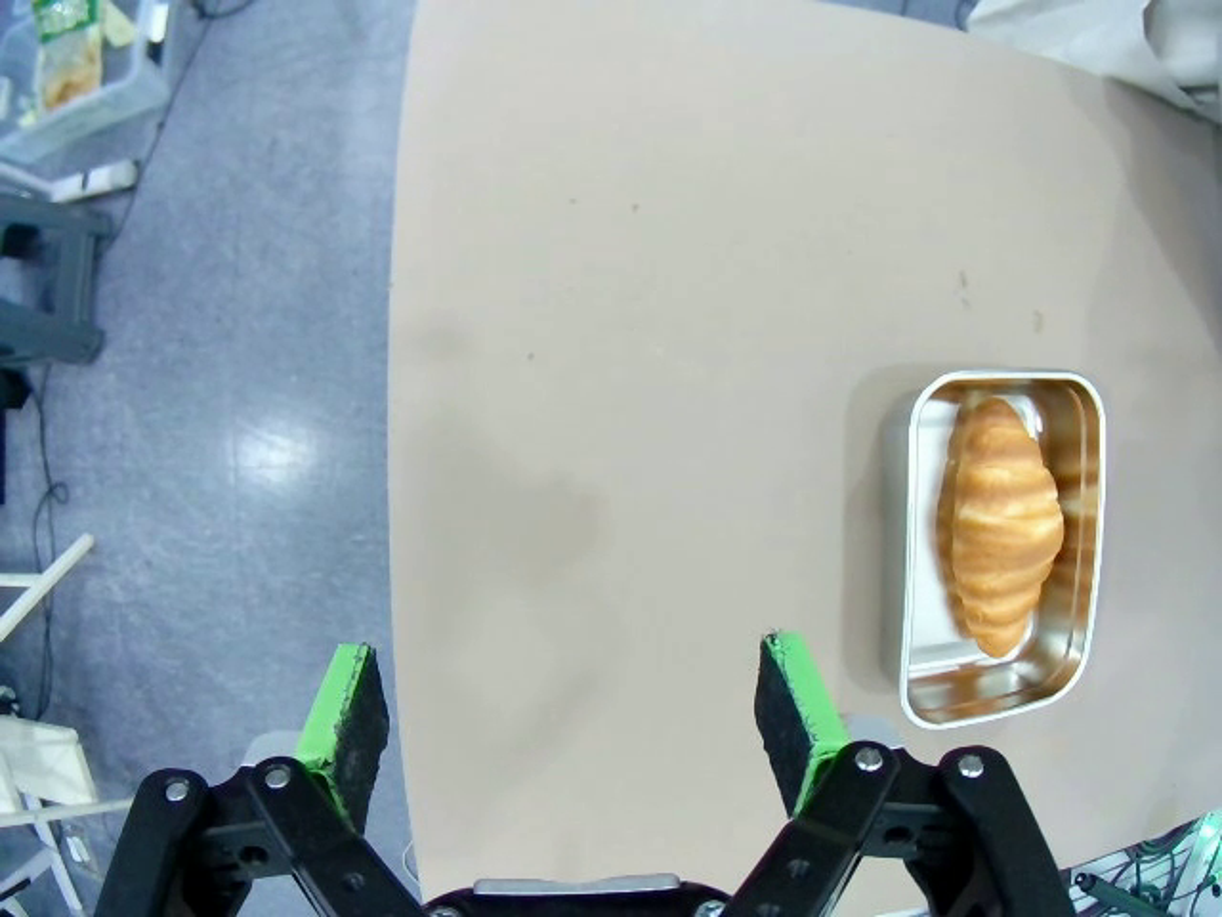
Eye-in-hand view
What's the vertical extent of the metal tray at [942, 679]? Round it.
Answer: 5 cm.
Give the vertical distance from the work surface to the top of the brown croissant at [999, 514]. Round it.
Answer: 5 cm.
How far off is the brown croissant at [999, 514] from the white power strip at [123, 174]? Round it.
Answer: 158 cm.
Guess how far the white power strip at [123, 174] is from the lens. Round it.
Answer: 112 cm.
